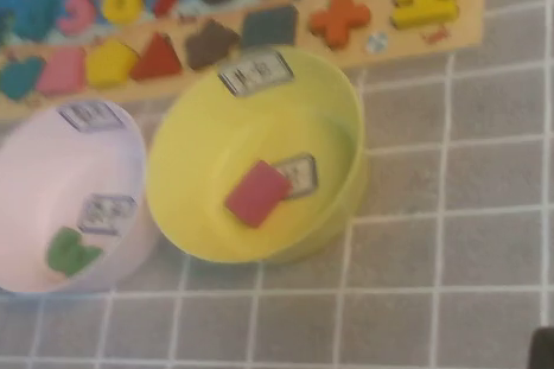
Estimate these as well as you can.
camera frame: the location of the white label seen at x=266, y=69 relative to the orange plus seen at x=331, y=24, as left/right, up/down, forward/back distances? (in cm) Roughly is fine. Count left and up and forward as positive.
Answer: +4, -3, -2
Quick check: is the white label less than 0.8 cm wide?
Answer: No
